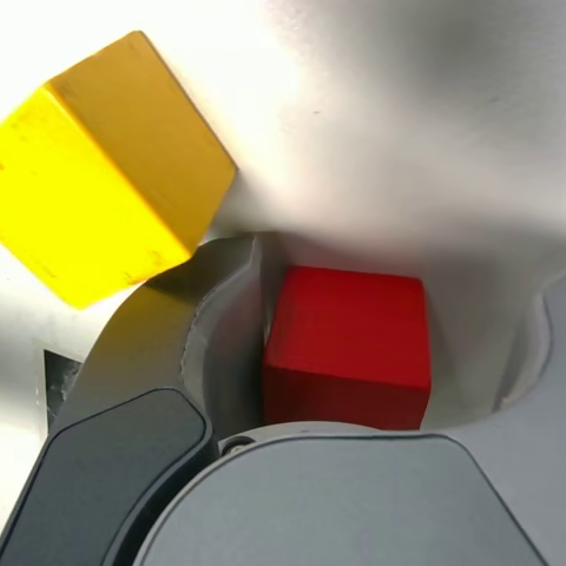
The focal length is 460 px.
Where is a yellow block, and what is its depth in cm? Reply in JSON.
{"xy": [100, 182], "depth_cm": 8.6}
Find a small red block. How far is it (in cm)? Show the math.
Position in the image: (347, 353)
Edge pixels: (267, 344), (428, 352)
Apparent span = √((428 - 267)² + (352 - 344)²) = 161 px
Physical span ≈ 3.8 cm
Depth = focal length × physical span / apparent span = 460 × 3.8 / 161 = 10.9 cm
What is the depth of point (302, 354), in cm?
11.1
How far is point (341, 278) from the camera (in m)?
0.132
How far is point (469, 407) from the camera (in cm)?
16.4
